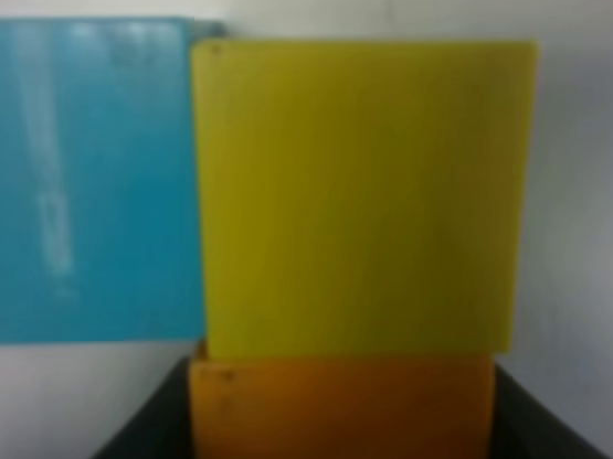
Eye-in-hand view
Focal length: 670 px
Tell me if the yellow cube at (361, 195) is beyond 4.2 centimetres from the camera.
Yes.
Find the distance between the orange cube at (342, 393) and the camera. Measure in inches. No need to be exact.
Approx. 4 inches.
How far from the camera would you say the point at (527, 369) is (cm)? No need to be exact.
Approx. 14 centimetres.
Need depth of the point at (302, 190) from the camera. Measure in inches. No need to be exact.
Approx. 4 inches.
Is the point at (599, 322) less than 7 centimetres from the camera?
No.
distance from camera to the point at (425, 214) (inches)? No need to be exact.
Approx. 4 inches.
